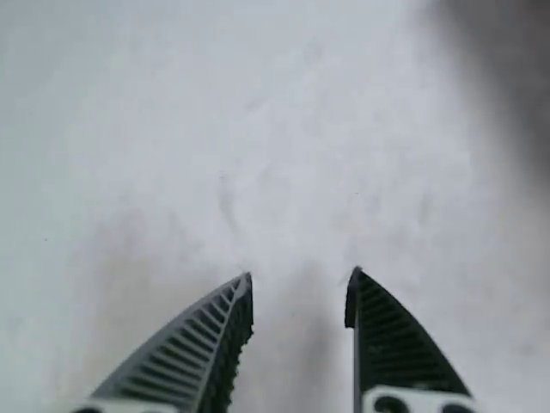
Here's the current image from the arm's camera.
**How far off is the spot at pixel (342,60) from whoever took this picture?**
about 19.8 cm

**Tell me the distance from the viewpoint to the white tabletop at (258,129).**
about 20.4 cm

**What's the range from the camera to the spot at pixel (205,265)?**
about 18.9 cm

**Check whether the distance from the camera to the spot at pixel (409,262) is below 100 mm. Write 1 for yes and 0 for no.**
0

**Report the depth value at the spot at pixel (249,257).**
about 18.2 cm

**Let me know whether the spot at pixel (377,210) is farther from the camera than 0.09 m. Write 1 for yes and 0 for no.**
1

